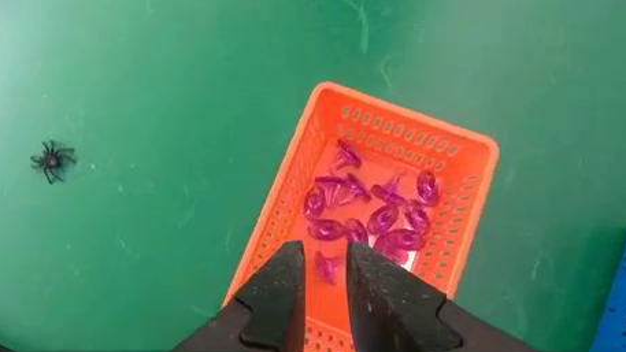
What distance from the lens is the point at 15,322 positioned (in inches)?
11.47

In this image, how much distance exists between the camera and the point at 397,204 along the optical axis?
30.4 cm

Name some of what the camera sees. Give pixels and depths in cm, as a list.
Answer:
- orange tray (371, 229): 30.0 cm

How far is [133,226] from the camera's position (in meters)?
0.306

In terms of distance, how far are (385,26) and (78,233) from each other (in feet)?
0.892

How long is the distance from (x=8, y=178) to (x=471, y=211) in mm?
321

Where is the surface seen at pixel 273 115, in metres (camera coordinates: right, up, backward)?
(-0.030, 0.044, -0.325)

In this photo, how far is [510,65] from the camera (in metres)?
0.332

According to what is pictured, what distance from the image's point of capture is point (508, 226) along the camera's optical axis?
0.306 metres

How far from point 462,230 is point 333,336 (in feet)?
0.335

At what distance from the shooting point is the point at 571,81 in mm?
329

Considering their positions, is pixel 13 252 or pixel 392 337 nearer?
pixel 392 337

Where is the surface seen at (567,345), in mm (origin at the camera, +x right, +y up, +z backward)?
(162, -108, -288)

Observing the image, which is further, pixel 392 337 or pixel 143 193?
pixel 143 193

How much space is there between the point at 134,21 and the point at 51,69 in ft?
0.247

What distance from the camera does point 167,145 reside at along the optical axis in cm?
32.0

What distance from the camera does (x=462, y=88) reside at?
1.077 ft
